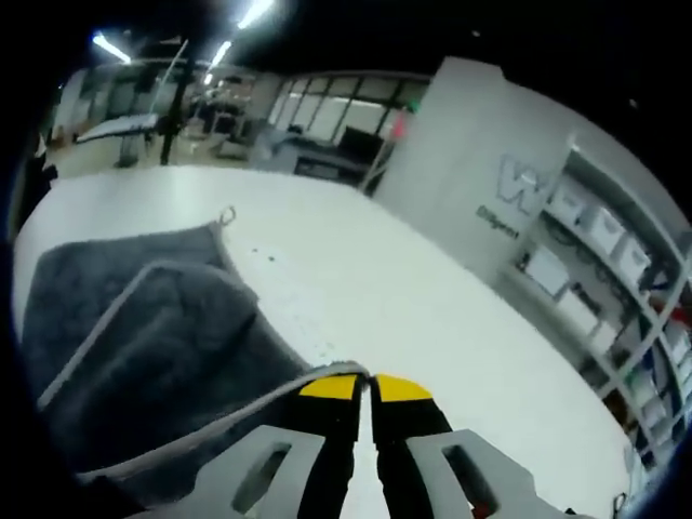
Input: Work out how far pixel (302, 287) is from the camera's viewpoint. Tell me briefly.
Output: Around 11.6 inches.
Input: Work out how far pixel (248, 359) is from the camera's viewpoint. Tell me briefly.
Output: Around 6.8 inches.
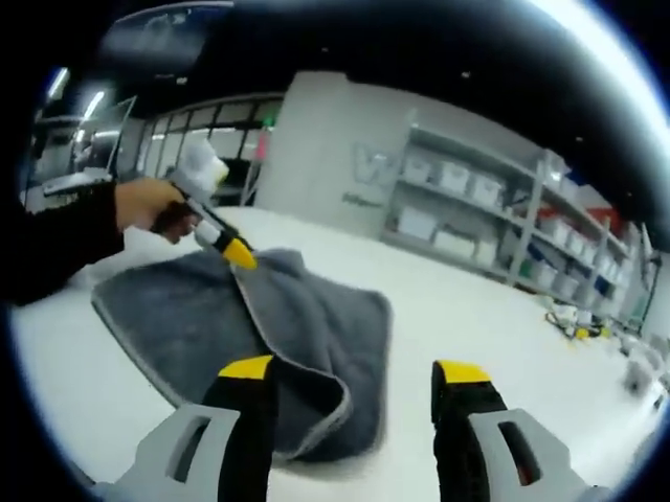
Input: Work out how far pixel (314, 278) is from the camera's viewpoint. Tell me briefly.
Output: Around 15.8 inches.
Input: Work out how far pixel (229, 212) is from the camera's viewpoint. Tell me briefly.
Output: Around 32.4 inches.
